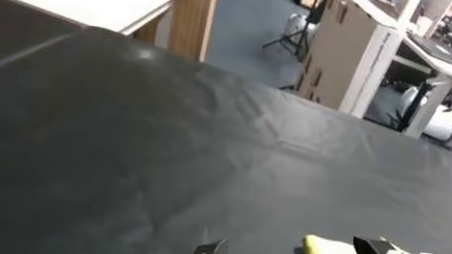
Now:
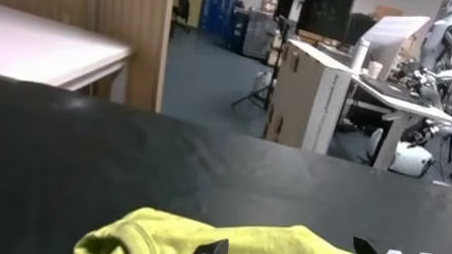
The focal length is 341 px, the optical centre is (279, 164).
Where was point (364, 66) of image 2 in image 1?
[412, 21]
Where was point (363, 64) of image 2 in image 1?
[411, 19]
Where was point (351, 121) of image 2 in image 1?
[385, 76]
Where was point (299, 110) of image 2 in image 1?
[341, 66]
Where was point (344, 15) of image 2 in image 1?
out of view
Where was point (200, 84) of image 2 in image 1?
[231, 22]
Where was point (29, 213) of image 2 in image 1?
[129, 174]
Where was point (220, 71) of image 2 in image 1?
[252, 9]
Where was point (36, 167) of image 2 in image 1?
[124, 125]
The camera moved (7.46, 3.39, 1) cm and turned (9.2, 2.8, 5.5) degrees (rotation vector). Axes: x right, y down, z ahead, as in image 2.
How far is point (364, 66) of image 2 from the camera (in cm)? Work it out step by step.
In image 1: (412, 21)
Lens distortion: small
Without the rotation = (412, 21) rotated by (-9.2, -2.8, -5.5) degrees = (376, 73)
Shift in x = 376 - 364 = 12 px
Pixels from centre = 376 - 279 = 97 px
Depth = (focal length * move right - pixels from centre * move ahead) / shift = (341 * 7.46 - 97 * 1) / 12 = (2543.86 - 97) / 12 = 2446.86 / 12 = 203.9 cm
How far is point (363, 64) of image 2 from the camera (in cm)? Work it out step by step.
In image 1: (411, 19)
Lens distortion: small
Without the rotation = (411, 19) rotated by (-9.2, -2.8, -5.5) degrees = (375, 72)
Shift in x = 375 - 363 = 12 px
Pixels from centre = 375 - 279 = 96 px
Depth = (focal length * move right - pixels from centre * move ahead) / shift = (341 * 7.46 - 96 * 1) / 12 = (2543.86 - 96) / 12 = 2447.86 / 12 = 204.0 cm
